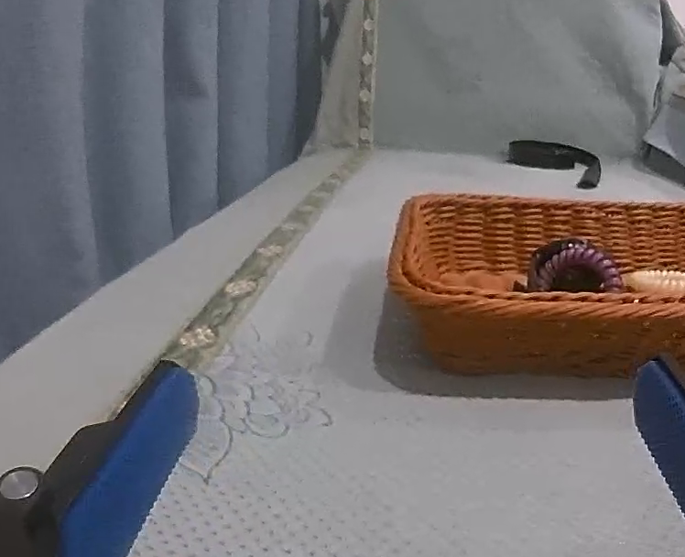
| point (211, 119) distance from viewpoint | 79.9 centimetres |
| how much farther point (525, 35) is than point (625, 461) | 88.9 centimetres |
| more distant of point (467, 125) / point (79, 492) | Point (467, 125) |
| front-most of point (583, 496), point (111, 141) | Point (583, 496) |
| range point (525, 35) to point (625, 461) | 112.1 centimetres |
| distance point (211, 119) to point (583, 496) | 73.3 centimetres |
